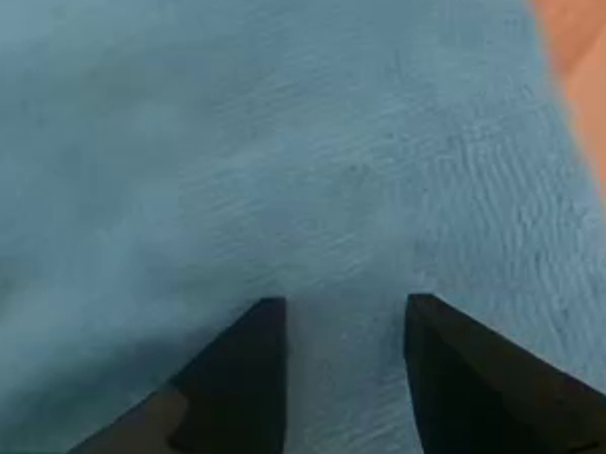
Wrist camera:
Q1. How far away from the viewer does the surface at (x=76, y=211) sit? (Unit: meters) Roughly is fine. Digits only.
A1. 0.11

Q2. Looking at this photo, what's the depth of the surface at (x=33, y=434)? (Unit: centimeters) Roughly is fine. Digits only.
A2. 10

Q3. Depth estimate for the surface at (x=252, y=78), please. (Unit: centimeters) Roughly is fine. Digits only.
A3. 12

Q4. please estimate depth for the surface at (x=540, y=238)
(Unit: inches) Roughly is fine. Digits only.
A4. 5

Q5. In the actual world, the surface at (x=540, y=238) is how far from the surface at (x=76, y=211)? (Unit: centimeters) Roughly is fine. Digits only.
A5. 9

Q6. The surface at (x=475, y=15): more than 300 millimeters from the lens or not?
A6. No

